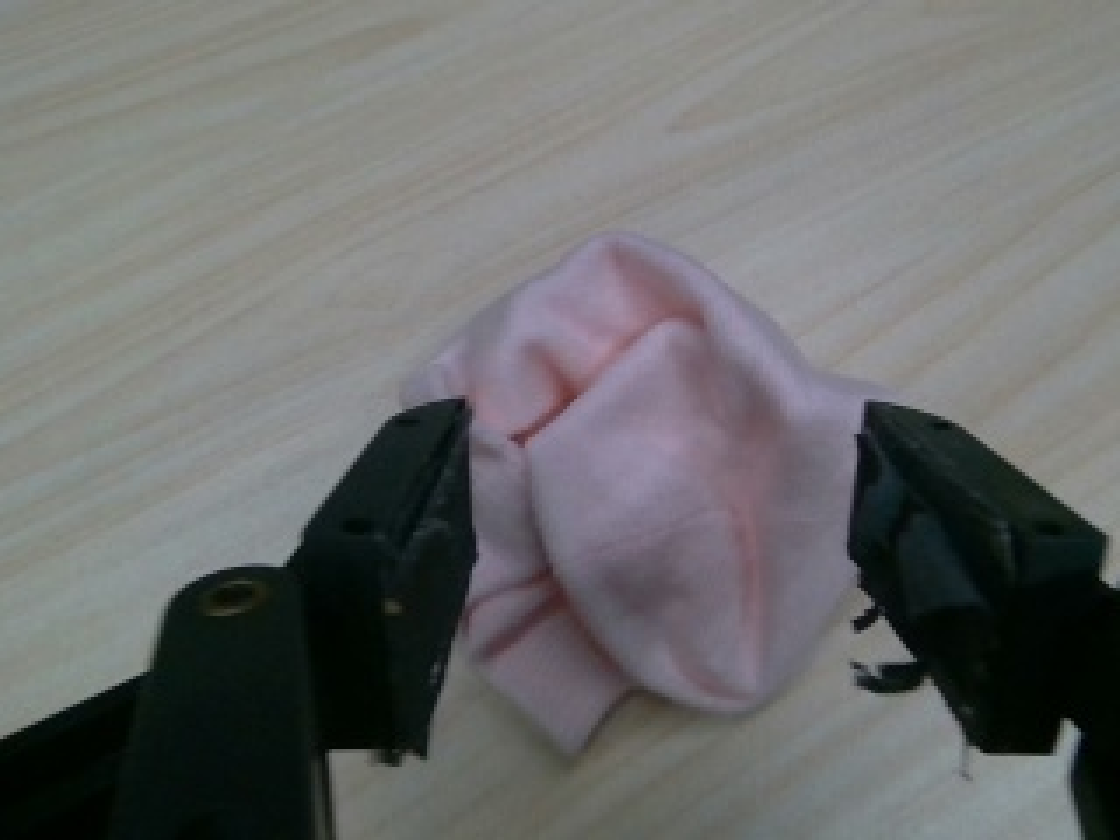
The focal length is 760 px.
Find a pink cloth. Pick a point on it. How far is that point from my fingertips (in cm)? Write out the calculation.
Where the fingertips would meet: pixel (666, 470), depth ≈ 11.4 cm
Pink cloth: pixel (666, 428), depth ≈ 11.4 cm
Forward = object depth − fingertip depth = 11.4 − 11.4 = 0.0 cm
Right of the fingertips ≈ 0.0 cm
Down from the fingertips ≈ -0.6 cm
Distance = √(forward² + right² + down²) = √(0.0² + 0.0² + (-0.6)²) = 0.6 cm
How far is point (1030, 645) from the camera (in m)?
0.068
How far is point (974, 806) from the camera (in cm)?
13.0
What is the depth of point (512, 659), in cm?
13.3
